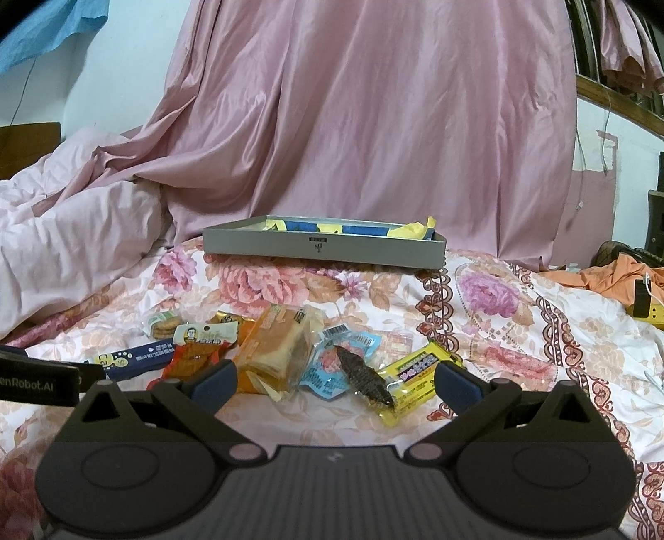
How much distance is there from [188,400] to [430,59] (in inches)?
28.89

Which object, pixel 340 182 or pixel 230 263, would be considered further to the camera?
pixel 340 182

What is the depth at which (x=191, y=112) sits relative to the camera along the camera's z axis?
0.58 meters

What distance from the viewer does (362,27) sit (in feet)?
1.90

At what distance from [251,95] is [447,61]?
456 mm

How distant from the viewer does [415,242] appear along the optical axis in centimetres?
36.9

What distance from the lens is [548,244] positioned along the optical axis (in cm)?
66.6

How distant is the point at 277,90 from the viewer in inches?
22.25

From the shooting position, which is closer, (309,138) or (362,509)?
(362,509)

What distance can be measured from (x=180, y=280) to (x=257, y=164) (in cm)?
30.8

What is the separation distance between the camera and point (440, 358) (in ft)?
0.97

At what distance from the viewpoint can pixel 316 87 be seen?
2.004ft

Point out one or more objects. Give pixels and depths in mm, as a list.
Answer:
- wrapped bread cake [275, 347]: 275 mm
- yellow packet [415, 381]: 272 mm
- grey shallow box [323, 246]: 392 mm
- pink curtain [374, 117]: 622 mm
- light-blue packet [334, 363]: 293 mm

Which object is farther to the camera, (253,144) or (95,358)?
(253,144)

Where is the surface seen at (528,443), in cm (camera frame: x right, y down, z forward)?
(4.2, 3.4, 5.1)

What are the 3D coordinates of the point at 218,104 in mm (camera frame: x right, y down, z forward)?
(-277, -436, 597)

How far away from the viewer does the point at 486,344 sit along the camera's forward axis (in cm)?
32.3

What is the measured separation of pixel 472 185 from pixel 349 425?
636mm
